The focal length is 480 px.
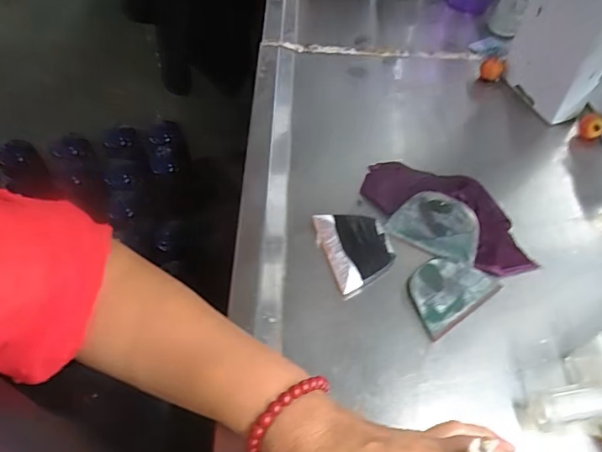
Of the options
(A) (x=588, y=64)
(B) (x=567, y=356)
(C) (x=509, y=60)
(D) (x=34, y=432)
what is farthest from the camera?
(C) (x=509, y=60)

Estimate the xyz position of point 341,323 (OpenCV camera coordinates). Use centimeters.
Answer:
(3.5, 8.2, 39.5)

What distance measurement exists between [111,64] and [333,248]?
1390mm

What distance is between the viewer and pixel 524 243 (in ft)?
1.435

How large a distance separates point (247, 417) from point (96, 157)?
1052 mm

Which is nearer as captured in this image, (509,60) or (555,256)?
(555,256)

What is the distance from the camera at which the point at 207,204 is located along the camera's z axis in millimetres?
1212

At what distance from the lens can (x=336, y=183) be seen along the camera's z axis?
2.311ft

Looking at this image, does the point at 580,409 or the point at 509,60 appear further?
the point at 509,60

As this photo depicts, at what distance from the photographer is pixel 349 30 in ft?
2.567

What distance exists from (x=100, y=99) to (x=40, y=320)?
1526 mm

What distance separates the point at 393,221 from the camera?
44.9 centimetres

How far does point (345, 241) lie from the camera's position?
1.446 ft

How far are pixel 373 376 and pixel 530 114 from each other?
38.6 cm

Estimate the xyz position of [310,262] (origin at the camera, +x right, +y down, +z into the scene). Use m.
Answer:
(0.010, 0.034, 0.440)

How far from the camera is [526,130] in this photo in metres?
0.547

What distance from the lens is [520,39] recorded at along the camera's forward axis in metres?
0.550

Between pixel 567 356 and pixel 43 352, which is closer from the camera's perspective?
pixel 43 352

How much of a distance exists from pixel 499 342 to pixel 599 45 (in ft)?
1.079

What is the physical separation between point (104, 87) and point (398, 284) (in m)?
1.484

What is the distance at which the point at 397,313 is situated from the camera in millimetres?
400

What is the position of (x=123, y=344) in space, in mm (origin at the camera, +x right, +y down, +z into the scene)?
(-113, 77, 317)

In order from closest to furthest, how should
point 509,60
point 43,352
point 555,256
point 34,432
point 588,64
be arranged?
point 34,432 < point 43,352 < point 555,256 < point 588,64 < point 509,60
